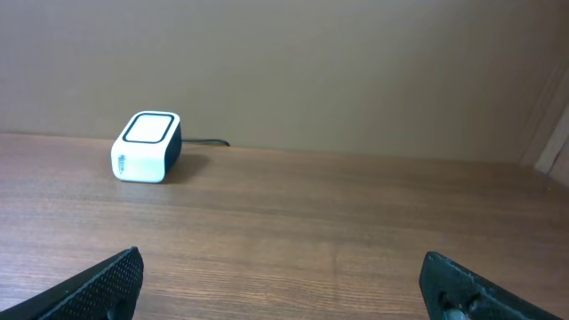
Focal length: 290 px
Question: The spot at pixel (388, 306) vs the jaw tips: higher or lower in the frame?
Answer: lower

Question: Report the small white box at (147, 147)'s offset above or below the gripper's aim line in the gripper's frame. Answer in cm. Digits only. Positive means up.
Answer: -10.6

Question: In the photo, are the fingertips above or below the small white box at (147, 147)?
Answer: below

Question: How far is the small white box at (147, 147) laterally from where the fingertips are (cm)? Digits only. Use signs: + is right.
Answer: -22.3

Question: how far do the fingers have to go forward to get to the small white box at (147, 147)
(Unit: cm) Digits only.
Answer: 36.2

